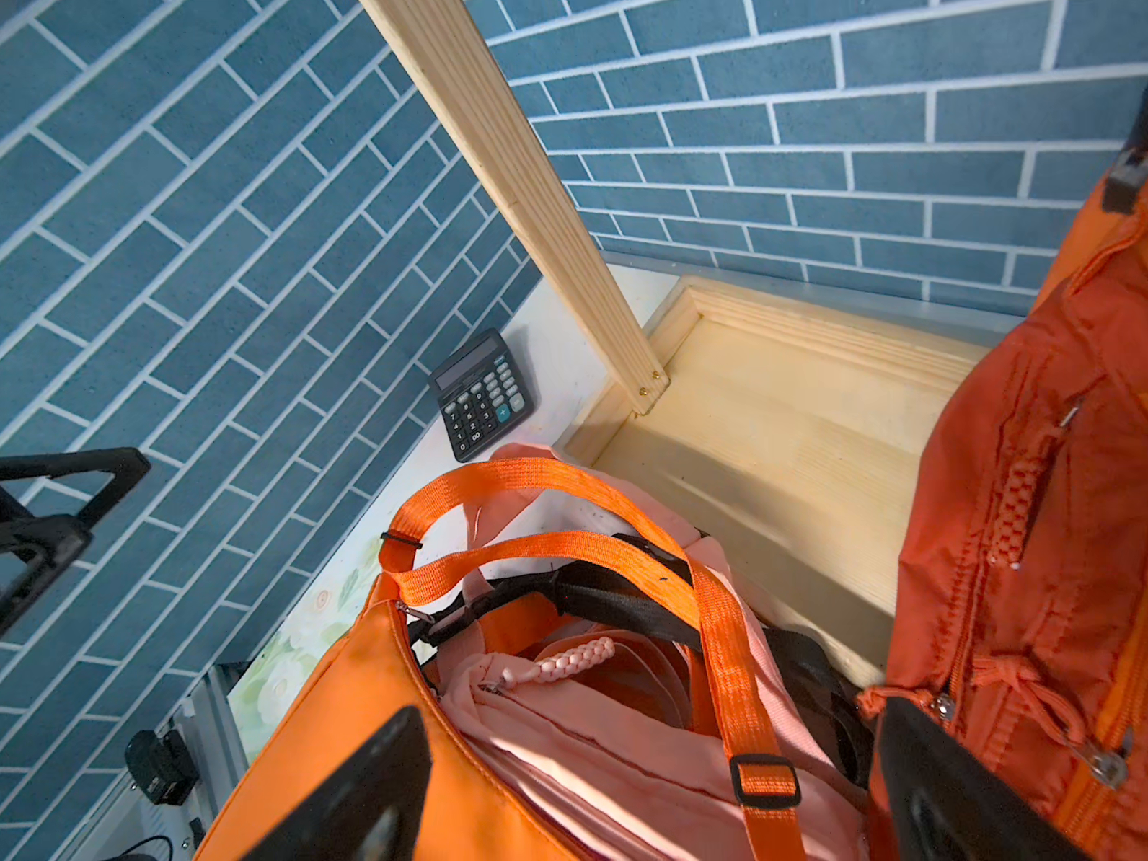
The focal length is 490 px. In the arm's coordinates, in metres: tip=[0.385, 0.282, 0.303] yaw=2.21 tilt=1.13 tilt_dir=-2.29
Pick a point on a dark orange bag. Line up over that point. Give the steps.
Dark orange bag: pixel (1094, 535)
Going straight down, the gripper lands at: (795, 779)
Error right in the image ≈ 0.152 m
Error up in the image ≈ 0.087 m
Image right, in the arm's axes = (cos(yaw), sin(yaw)) = (cos(2.21), sin(2.21)) = (-0.597, 0.803)
Image up, in the arm's axes = (-sin(yaw), cos(yaw)) = (-0.803, -0.597)
Move = error right × image right + error up × image up = 0.152 × (-0.597, 0.803) + 0.087 × (-0.803, -0.597) = (-0.161, 0.070) m
Goal = tip + move = (0.385, 0.282) + (-0.161, 0.070) = (0.224, 0.352) m
Distance to move = √((-0.161)² + 0.070²) = 0.176 m
Lined up before moving (within 0.02 m)? 0.176 ≥ 0.02, so no
